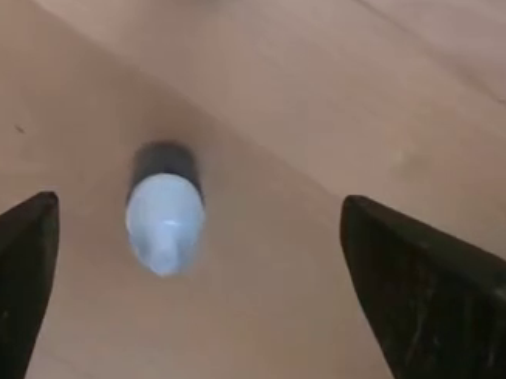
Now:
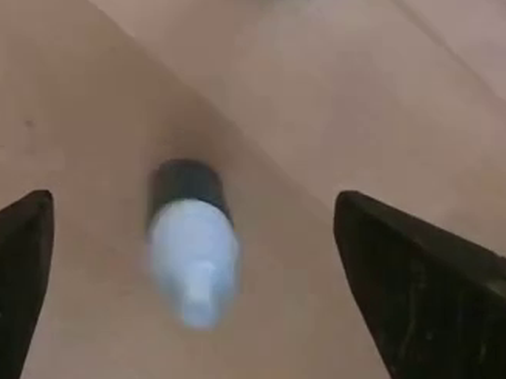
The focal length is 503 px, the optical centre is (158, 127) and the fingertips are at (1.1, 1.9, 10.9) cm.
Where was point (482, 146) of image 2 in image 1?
[425, 93]
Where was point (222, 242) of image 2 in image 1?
[188, 204]
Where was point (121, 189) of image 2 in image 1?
[109, 177]
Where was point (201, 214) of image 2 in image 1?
[170, 184]
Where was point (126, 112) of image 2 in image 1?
[103, 109]
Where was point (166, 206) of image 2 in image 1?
[141, 183]
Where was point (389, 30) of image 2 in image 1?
[319, 0]
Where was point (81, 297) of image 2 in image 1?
[88, 278]
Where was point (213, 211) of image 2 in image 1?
[180, 181]
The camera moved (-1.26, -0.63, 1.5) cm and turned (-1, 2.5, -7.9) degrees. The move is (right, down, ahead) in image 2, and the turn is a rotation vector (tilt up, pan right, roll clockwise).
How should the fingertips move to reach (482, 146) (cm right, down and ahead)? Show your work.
Match in image 1: (425, 93)
Lens distortion: small
Without the rotation = (425, 93) rotated by (1, -2.5, 7.9) degrees = (400, 120)
Parallax in x = 400 − 482 = -82 px
Pixels from centre = 400 − 158 = 242 px
Depth = (focal length × move right − pixels from centre × move ahead) / parallax = (503 × (-1.26) − 242 × 1.5) / (-82) = (-633.78 − 363) / (-82) = -996.78 / (-82) = 12.2 cm
Right of the camera = (x − centre x) × depth / focal length = (482 − 158) × 12.2 / 503 = 7.9 cm
Down from the camera = (y − centre y) × depth / focal length = (146 − 127) × 12.2 / 503 = 0.5 cm
Offset = (right, down, depth) − fingertips = (7.9, 0.5, 12.2) − (1.1, 1.9, 10.9) = (6.8, -1.4, 1.3) cm
Between the fingers? no
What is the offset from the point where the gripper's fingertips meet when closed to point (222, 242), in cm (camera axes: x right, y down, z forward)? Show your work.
Match in image 1: (188, 204)
Lens distortion: small
Without the rotation = (188, 204) rotated by (1, -2.5, 7.9) degrees = (156, 197)
Parallax in x = 156 − 222 = -66 px
Pixels from centre = 156 − 158 = -2 px
Depth = (focal length × move right − pixels from centre × move ahead) / parallax = (503 × (-1.26) − (-2) × 1.5) / (-66) = (-633.78 − (-3)) / (-66) = -630.78 / (-66) = 9.6 cm
Right of the camera = (x − centre x) × depth / focal length = (222 − 158) × 9.6 / 503 = 1.2 cm
Down from the camera = (y − centre y) × depth / focal length = (242 − 127) × 9.6 / 503 = 2.2 cm
Offset = (right, down, depth) − fingertips = (1.2, 2.2, 9.6) − (1.1, 1.9, 10.9) = (0.1, 0.3, -1.3) cm
Between the fingers? yes
